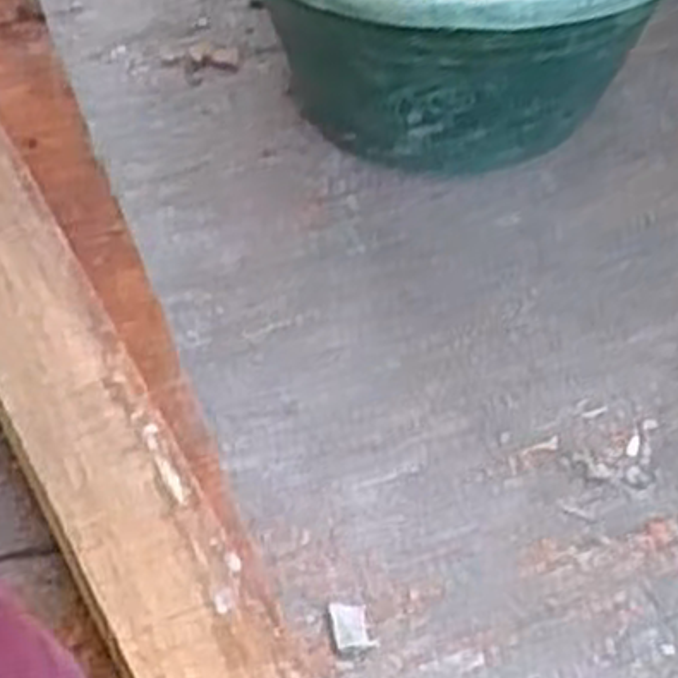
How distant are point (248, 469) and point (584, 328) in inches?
6.83

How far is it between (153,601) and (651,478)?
23.8 centimetres

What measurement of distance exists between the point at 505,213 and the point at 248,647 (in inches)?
11.62

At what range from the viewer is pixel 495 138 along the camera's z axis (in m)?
0.676

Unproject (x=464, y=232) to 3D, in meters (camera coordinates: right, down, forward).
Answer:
(0.062, -0.053, 0.688)

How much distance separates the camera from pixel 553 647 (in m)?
0.566

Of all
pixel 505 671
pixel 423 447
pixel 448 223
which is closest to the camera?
pixel 505 671

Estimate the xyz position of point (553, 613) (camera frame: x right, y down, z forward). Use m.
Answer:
(0.087, 0.112, 0.574)

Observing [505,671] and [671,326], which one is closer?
[505,671]

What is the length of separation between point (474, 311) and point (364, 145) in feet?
0.338

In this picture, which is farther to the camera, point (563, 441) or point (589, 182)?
point (589, 182)

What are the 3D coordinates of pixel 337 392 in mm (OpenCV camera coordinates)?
(-1, 24, 633)

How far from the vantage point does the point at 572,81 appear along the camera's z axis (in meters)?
0.645

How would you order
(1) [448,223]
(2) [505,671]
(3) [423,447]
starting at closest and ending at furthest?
(2) [505,671] < (3) [423,447] < (1) [448,223]

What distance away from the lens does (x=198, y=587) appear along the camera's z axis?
495 millimetres

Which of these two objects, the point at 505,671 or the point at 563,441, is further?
the point at 563,441

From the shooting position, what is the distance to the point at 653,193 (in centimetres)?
69.9

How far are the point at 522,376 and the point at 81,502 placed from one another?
0.740 feet

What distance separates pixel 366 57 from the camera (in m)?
0.613

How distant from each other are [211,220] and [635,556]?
0.265 meters

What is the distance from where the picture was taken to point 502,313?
65.9 centimetres

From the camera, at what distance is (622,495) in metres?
0.607

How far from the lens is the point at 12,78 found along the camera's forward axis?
27.53 inches
